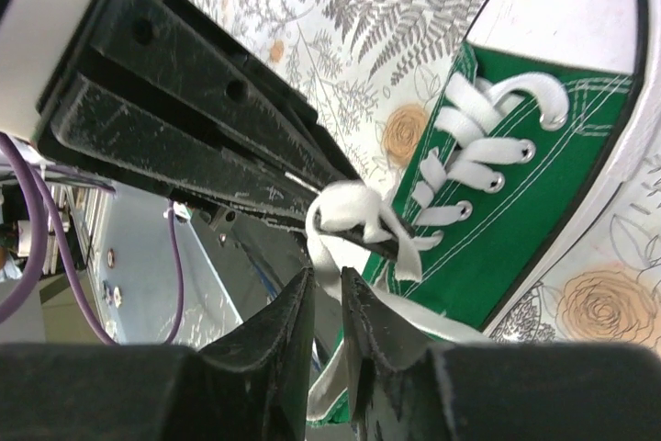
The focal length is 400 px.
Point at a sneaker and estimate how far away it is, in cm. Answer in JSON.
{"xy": [535, 140], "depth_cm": 16.4}
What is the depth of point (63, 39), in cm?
12.4
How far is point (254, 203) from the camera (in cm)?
14.3
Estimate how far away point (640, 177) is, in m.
0.170
